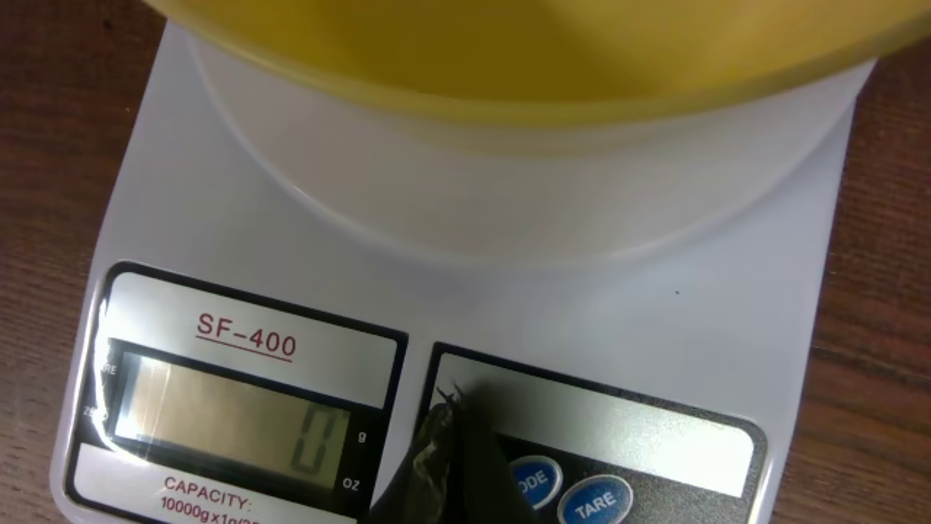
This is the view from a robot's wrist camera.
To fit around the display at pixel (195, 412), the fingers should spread 0.017 metres.
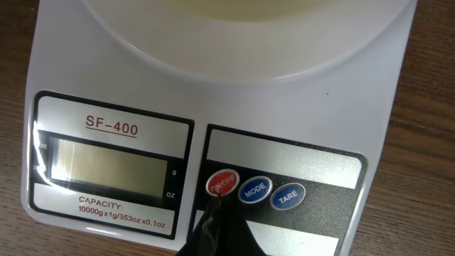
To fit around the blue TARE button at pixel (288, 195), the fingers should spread 0.011 metres.
